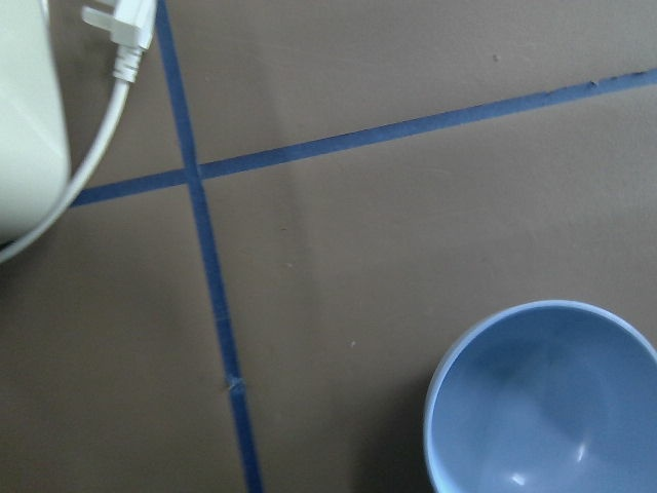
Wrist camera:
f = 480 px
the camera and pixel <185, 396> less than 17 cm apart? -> no
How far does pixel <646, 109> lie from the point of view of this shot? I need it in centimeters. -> 31.2 cm
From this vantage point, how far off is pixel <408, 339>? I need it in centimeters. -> 30.3 cm
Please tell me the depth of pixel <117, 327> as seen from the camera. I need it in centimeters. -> 29.8 cm
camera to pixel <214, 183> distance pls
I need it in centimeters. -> 30.4 cm
